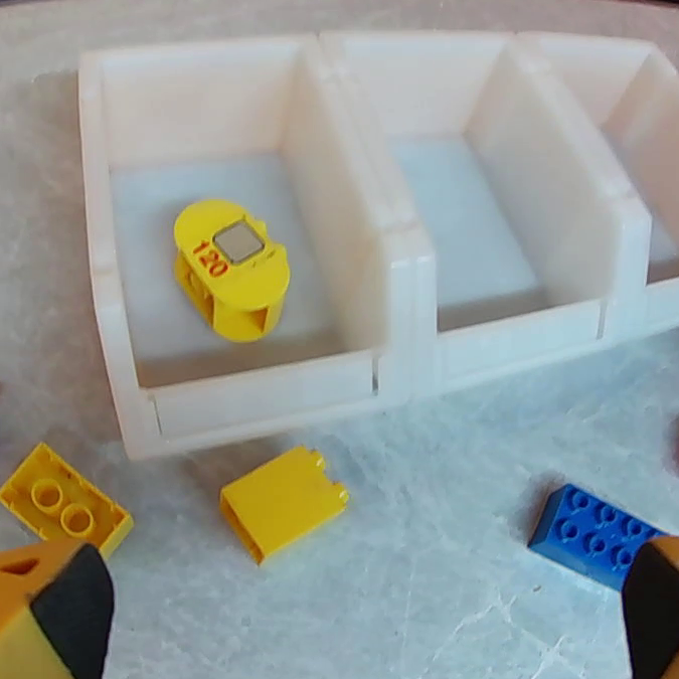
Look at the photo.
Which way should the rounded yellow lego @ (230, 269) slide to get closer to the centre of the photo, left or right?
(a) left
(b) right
b
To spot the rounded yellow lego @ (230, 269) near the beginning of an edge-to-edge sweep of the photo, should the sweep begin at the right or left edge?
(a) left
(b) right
a
